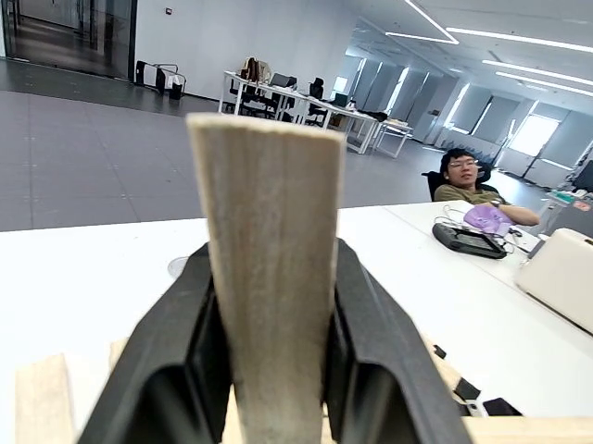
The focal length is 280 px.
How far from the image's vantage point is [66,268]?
295 millimetres

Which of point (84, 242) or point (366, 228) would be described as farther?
point (366, 228)

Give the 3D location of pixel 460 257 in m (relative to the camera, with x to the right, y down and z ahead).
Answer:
(0.377, 0.057, 0.634)

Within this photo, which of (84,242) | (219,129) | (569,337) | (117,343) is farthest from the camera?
(569,337)

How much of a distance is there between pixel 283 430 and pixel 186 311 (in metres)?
0.044

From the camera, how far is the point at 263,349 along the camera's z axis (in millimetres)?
63

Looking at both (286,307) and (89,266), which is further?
(89,266)

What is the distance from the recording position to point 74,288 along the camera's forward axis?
278 mm

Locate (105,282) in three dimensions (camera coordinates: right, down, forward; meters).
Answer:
(-0.197, 0.053, 0.294)

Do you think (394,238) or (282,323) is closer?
(282,323)

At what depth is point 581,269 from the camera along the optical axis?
0.531 metres

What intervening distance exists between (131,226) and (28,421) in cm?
25.3

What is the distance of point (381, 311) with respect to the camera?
5.8 centimetres

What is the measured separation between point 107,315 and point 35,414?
91mm

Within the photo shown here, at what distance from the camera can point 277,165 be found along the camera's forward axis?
0.053 metres

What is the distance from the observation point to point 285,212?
2.17 inches

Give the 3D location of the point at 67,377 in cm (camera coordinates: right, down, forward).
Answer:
(-16.8, 10.9, 20.8)

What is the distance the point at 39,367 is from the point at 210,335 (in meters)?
0.239

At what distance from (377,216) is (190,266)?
2.209 feet

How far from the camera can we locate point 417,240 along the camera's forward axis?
64.1cm

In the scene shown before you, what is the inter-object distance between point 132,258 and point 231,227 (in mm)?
332

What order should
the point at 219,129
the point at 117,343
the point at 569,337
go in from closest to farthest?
the point at 219,129 → the point at 117,343 → the point at 569,337

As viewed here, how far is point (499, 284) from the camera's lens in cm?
57.9
